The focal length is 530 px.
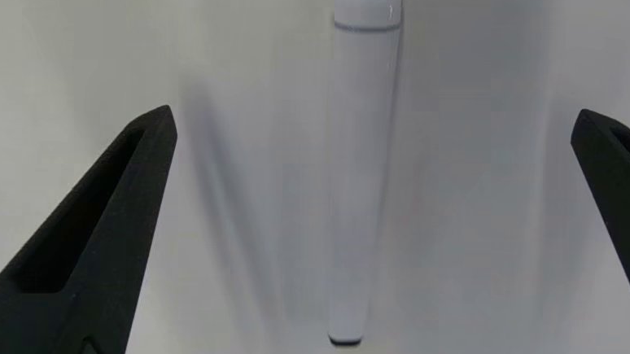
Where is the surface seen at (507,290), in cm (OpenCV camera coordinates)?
(7.1, 4.2, 19.2)

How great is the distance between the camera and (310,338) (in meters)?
0.213

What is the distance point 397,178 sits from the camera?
0.538 ft

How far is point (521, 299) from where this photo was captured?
19.5cm

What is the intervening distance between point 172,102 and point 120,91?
0.048 ft

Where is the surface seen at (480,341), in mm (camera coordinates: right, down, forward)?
(67, 66, 211)

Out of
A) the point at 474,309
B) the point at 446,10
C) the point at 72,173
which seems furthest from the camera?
the point at 474,309

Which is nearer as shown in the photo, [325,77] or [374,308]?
[325,77]

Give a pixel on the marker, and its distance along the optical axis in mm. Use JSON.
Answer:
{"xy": [365, 177], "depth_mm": 160}

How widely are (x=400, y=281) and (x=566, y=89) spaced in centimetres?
8.9

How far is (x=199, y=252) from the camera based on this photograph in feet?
0.612

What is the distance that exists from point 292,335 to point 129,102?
113 mm

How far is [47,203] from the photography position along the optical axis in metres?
0.176

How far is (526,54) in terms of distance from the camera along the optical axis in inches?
5.40

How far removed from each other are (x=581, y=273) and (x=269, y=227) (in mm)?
113

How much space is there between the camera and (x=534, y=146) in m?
0.154

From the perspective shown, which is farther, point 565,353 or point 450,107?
point 565,353

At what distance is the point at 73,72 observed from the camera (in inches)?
5.78
